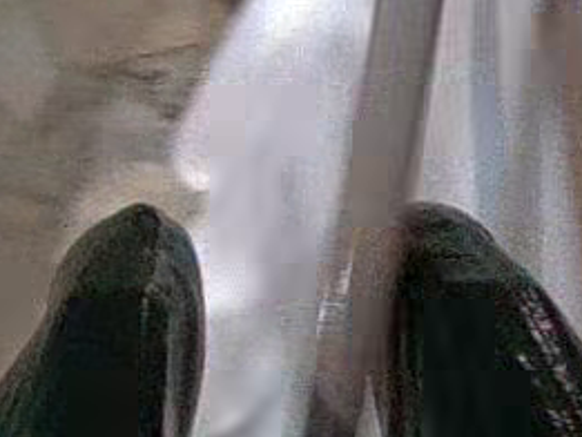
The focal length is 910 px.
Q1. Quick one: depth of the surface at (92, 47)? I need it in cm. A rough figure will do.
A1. 91cm.

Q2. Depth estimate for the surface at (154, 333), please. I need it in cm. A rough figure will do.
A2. 7cm.

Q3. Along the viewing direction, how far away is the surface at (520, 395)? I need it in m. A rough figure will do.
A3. 0.07m.

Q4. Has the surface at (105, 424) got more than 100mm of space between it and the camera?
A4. No.

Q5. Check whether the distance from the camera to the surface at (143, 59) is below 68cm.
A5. No.

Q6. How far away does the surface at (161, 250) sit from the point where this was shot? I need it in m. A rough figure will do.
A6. 0.08m.

